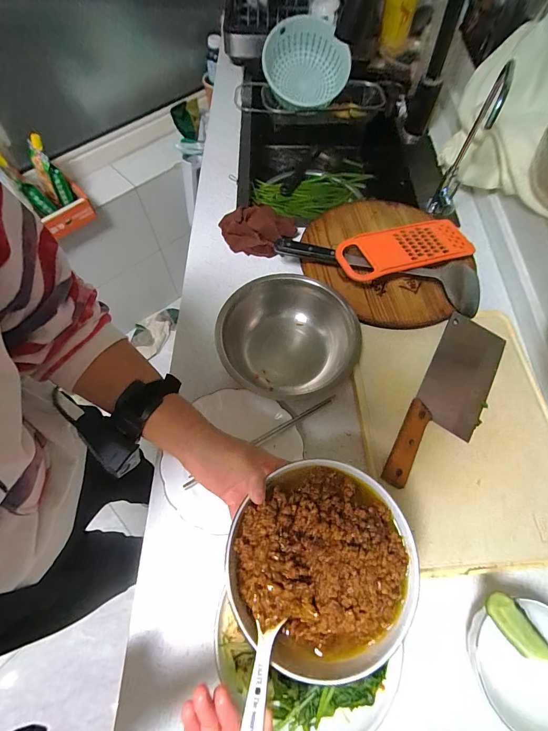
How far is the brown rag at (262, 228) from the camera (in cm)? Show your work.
Endpoints: (218, 225), (295, 234)
True size: about 14.8 cm
Size in pixels = sqrt((295 - 218)^2 + (234 - 225)^2) = 78 px
Focal length: about 340 px
Distance = focal length * true size / size in pixels = 340 * 14.8 / 78 = 64.5 cm
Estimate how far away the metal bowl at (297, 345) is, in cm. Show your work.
Endpoints: (214, 337), (362, 337)
True size: about 23.1 cm
Size in pixels = 362 - 214 = 148 px
Distance = focal length * true size / size in pixels = 340 * 23.1 / 148 = 53.1 cm
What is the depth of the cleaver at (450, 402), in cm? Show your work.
Endpoints: (475, 322), (400, 489)
True size: about 26.3 cm
Size in pixels = sqrt((475 - 400)^2 + (489 - 322)^2) = 183 px
Distance = focal length * true size / size in pixels = 340 * 26.3 / 183 = 48.9 cm
